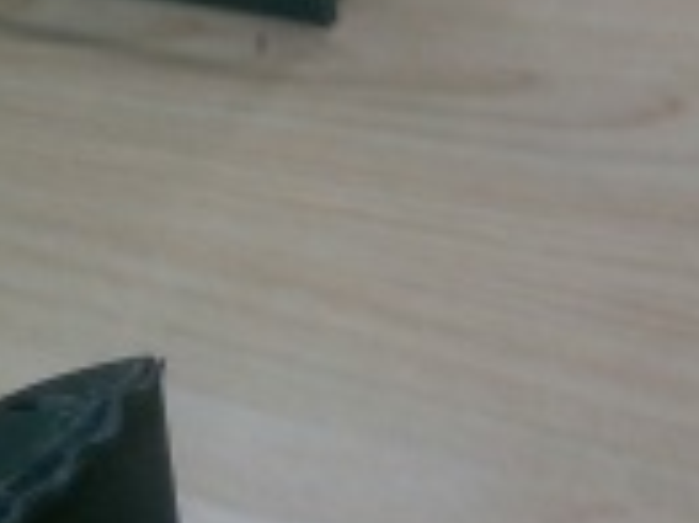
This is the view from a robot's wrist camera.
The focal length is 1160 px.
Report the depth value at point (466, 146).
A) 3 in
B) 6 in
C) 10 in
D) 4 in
C

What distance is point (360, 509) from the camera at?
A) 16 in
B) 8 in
B

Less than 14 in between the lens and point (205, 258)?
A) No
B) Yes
B

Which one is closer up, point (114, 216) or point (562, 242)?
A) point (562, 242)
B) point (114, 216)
A

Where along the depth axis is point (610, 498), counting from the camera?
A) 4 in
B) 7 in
B

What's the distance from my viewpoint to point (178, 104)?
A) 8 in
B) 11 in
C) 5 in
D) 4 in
B

